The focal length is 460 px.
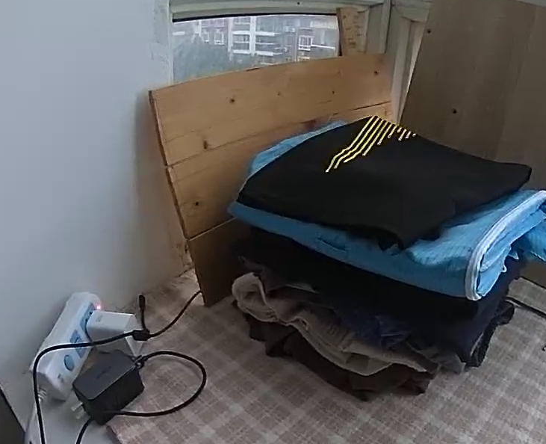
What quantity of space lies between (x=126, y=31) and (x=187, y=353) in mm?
372

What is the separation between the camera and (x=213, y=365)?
0.481m

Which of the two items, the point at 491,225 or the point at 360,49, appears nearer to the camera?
the point at 491,225

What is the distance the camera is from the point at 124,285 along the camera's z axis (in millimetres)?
575

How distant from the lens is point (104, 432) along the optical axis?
410 mm

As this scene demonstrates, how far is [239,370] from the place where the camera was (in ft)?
1.554

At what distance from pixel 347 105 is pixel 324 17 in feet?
0.528

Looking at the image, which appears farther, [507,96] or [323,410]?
[507,96]

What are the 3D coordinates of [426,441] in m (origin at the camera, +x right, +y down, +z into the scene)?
(0.139, 0.202, 0.372)

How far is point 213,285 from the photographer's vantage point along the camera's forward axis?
0.574 meters

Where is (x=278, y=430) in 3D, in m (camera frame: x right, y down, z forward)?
(0.000, 0.193, 0.399)

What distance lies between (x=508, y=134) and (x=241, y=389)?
0.496 m

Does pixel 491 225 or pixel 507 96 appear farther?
pixel 507 96

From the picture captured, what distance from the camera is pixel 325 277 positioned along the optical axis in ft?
1.434

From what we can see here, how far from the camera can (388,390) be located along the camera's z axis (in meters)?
0.432

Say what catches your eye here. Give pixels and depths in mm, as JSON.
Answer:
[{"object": "black adapter", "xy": [110, 386], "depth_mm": 416}, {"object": "checked tablecloth", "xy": [461, 432], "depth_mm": 377}]

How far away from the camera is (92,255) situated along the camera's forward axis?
0.528 meters

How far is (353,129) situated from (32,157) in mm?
371
